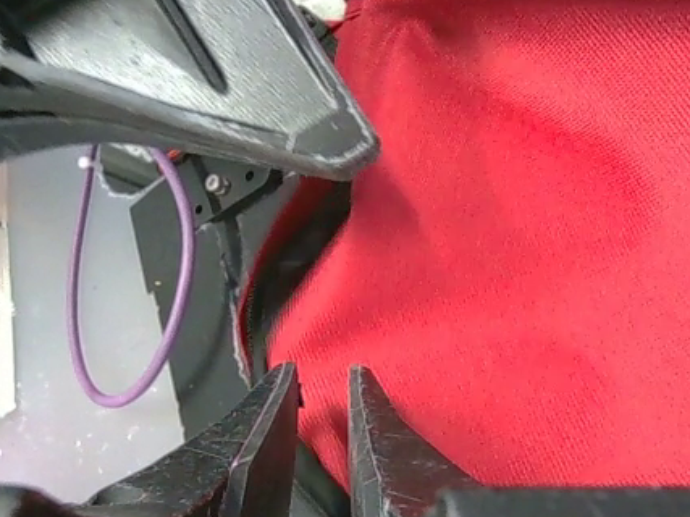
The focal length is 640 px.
the red fabric at pixel (584, 272) from gripper fingertips - 7 centimeters.
